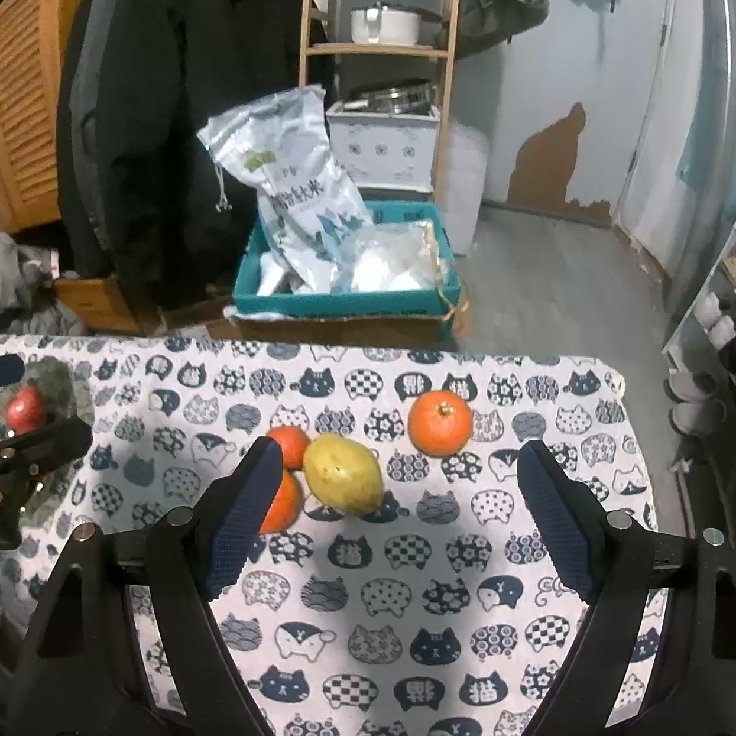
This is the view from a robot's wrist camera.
the big orange at column 438, row 420 width (real)	6.0 cm.
closer to viewer the teal box vs the big orange at column 438, row 420	The big orange.
